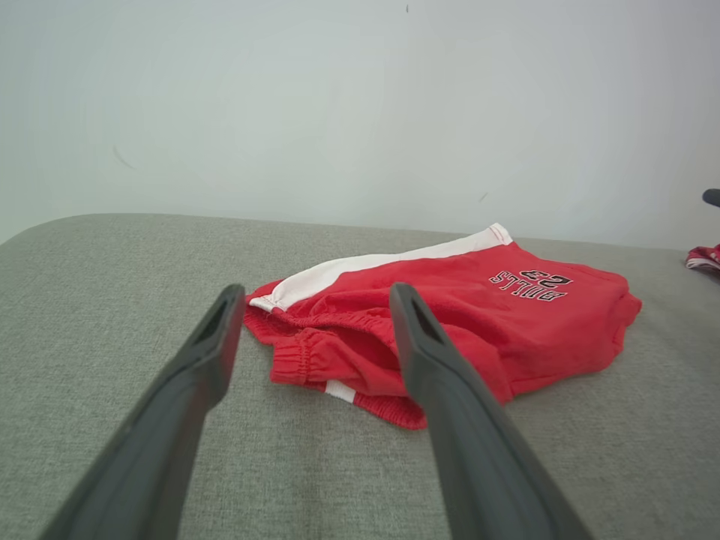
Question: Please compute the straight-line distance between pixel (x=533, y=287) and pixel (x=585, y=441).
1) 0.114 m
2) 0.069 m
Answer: 1)

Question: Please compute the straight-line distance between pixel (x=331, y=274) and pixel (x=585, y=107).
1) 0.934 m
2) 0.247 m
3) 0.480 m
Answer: 3)

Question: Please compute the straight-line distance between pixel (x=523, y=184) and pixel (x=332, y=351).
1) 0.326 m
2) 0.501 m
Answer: 2)

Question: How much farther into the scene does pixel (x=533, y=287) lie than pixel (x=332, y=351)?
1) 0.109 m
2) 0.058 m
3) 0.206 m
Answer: 1)

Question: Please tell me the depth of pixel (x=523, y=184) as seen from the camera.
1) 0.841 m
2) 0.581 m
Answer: 2)

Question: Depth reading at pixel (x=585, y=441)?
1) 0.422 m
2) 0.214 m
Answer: 2)

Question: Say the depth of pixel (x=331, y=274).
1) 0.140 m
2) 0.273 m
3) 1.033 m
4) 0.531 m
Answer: 2)

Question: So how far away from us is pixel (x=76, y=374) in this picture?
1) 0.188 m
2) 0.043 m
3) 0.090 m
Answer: 1)

